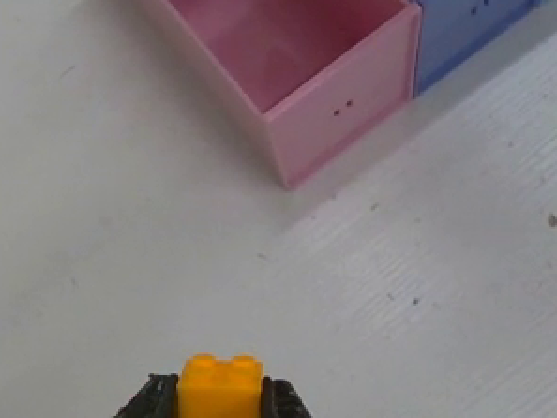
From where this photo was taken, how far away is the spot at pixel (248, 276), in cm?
34.3 centimeters
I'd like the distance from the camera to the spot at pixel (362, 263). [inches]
13.3 inches
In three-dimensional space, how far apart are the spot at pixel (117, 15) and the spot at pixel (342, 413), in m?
0.238 meters
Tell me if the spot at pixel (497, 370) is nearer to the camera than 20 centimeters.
No
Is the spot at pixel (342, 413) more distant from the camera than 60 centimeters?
No
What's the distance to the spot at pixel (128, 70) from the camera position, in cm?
38.9 centimeters
